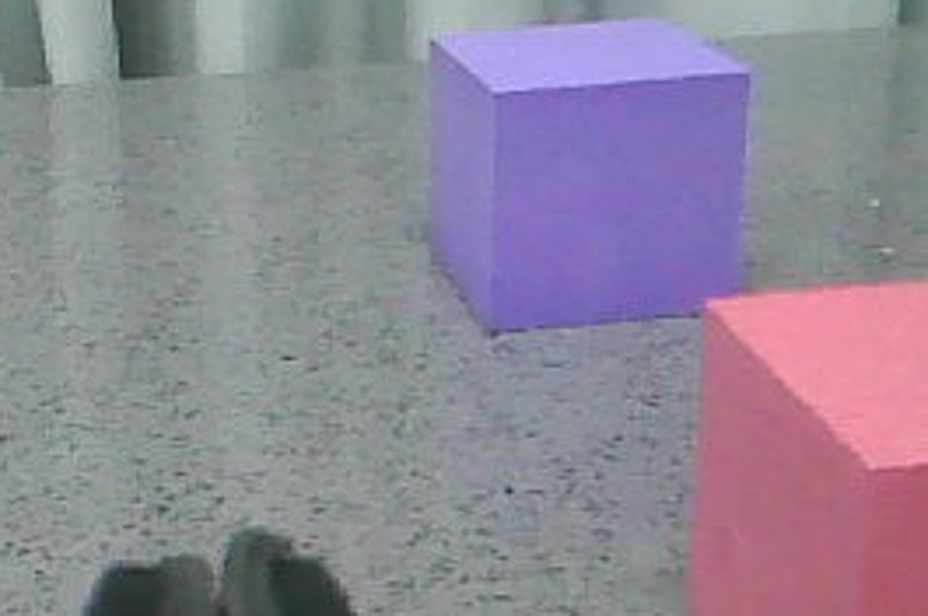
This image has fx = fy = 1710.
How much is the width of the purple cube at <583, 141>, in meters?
about 0.08m
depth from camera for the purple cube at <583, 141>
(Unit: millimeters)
about 394mm
